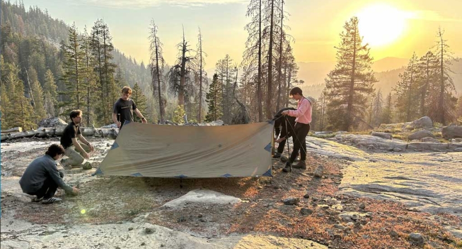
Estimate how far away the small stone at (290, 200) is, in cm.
545.3
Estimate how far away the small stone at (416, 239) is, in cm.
399.2
